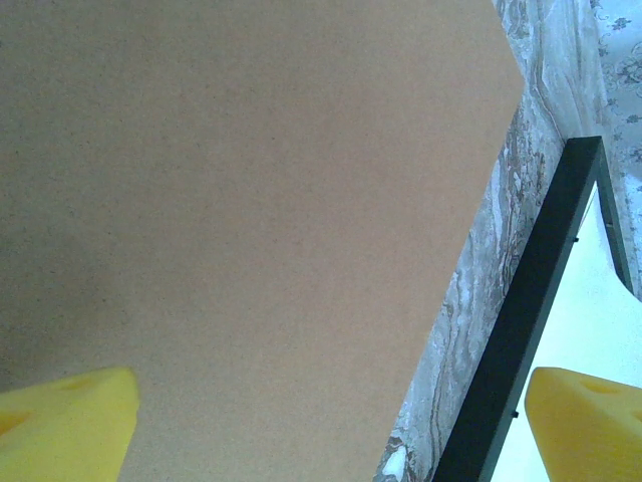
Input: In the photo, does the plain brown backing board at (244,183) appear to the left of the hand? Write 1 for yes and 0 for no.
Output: 1
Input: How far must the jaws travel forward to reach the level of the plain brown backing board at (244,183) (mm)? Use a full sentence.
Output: In the pointing direction, the distance still to close between the jaws and the plain brown backing board at (244,183) is 59 mm.
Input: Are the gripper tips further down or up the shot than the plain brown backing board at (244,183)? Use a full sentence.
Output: The gripper tips are further down in the shot.
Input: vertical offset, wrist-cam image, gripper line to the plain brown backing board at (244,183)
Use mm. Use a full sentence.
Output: For the arm to point straight at the plain brown backing board at (244,183), its up/down shift in the gripper's own frame is 32 mm up.
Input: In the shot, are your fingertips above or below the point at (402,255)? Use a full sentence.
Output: In the shot, the fingertips are below the point at (402,255).
